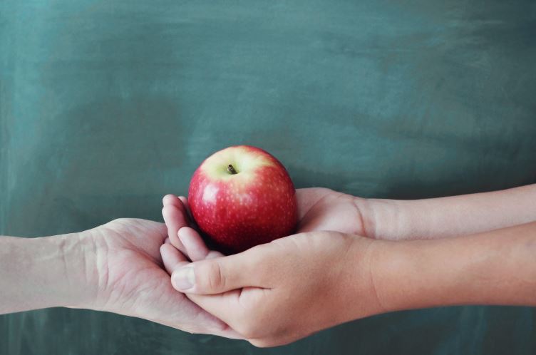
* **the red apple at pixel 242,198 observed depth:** 58.2 cm
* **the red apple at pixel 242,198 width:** 7.6 cm
